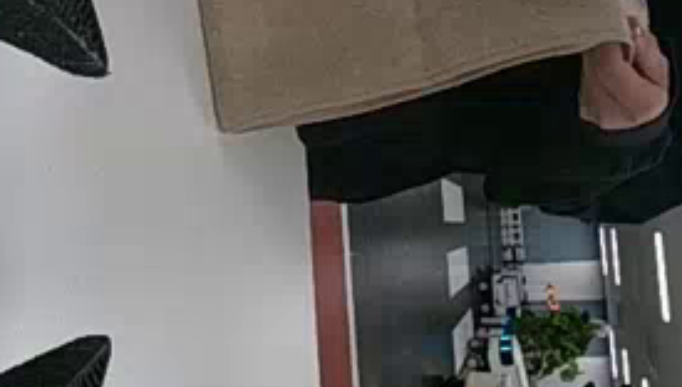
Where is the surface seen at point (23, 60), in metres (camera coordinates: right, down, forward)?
(-0.168, -0.070, 0.278)

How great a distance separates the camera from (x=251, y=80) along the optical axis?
43.9cm

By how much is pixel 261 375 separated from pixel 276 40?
0.945 feet

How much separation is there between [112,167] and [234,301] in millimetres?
165

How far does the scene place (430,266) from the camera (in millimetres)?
5522

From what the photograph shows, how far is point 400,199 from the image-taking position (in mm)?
4566

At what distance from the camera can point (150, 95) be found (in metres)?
0.370

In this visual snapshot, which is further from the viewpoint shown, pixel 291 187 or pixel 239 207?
pixel 291 187

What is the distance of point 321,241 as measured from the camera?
9.195ft

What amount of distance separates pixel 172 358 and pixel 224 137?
0.606 ft

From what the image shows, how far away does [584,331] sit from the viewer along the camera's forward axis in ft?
28.694

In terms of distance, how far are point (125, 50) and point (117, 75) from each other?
0.80 inches

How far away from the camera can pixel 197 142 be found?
41.7cm

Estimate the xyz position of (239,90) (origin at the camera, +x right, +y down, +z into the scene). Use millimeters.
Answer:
(-84, -84, 440)

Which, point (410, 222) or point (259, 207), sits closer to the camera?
point (259, 207)

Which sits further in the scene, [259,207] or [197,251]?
[259,207]

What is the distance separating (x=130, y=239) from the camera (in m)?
0.338

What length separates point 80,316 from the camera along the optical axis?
296mm

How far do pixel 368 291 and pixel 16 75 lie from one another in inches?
130.21

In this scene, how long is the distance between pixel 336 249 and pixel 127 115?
8.810 ft

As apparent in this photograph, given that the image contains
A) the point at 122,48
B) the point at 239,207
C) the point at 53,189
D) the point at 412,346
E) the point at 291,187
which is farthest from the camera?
the point at 412,346

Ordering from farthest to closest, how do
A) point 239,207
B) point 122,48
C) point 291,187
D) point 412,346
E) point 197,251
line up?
1. point 412,346
2. point 291,187
3. point 239,207
4. point 197,251
5. point 122,48

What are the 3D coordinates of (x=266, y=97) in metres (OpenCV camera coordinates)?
(-0.061, -0.077, 0.437)
